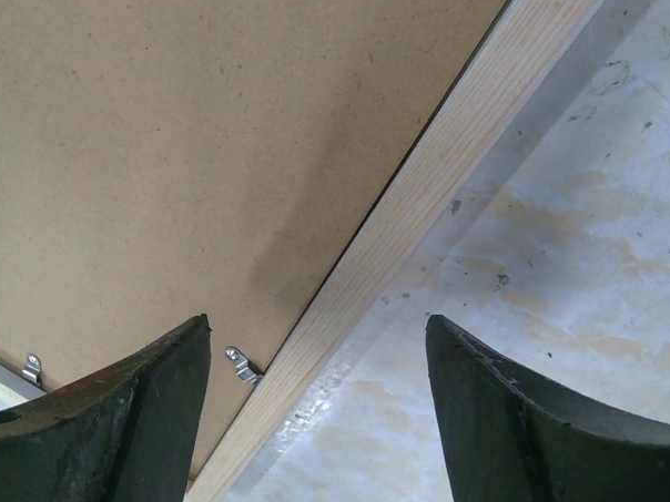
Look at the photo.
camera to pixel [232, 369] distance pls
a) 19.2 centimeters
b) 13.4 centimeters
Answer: a) 19.2 centimeters
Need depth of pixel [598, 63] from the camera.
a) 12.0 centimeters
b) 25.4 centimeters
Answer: a) 12.0 centimeters
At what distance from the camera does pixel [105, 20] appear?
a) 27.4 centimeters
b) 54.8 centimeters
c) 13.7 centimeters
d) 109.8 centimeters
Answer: c) 13.7 centimeters
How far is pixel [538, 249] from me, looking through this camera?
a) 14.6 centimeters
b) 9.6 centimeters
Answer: a) 14.6 centimeters
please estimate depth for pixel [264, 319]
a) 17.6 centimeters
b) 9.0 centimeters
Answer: a) 17.6 centimeters
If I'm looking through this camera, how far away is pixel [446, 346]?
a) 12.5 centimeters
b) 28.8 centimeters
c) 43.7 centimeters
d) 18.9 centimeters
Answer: a) 12.5 centimeters
